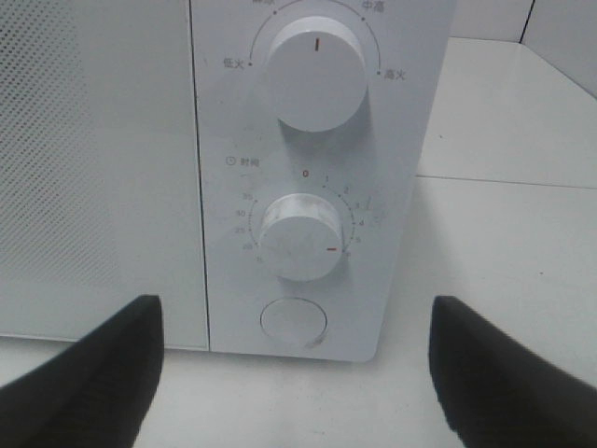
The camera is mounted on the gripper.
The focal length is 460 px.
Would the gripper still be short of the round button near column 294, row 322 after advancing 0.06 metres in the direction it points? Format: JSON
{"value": true}
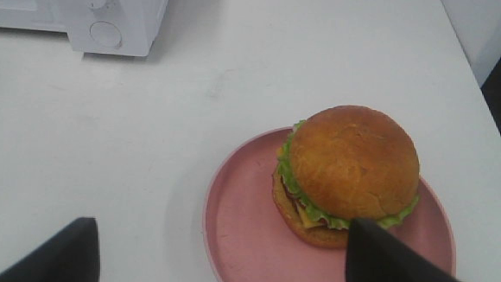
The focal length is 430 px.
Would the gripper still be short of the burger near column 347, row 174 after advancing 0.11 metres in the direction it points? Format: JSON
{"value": true}
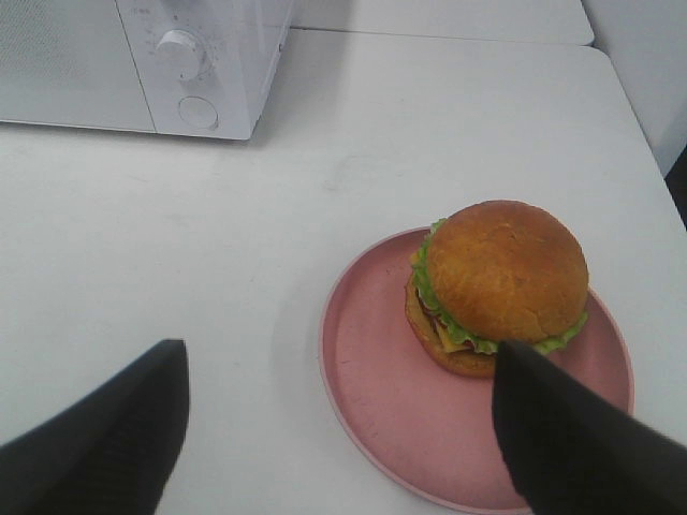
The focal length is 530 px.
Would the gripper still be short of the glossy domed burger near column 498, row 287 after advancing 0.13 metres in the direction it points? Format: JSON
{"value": true}
